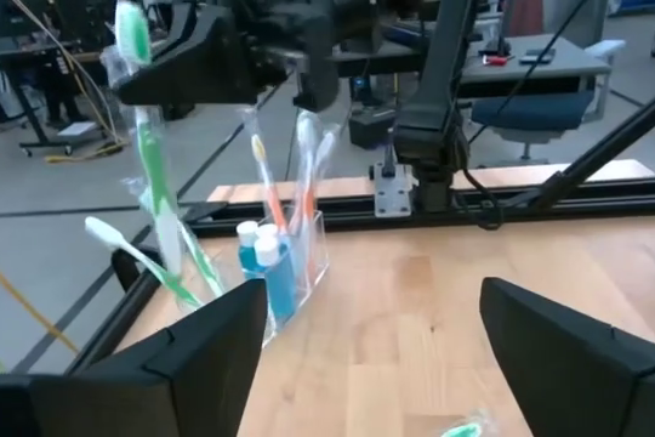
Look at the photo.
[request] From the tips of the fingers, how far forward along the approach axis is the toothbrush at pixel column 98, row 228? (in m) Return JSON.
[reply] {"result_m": 0.189}
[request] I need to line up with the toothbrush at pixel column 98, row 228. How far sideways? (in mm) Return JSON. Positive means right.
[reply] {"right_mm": -197}
